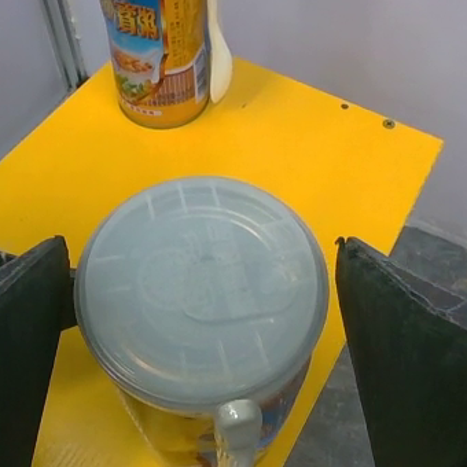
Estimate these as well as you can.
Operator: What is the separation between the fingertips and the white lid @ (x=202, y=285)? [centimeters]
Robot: 2.3
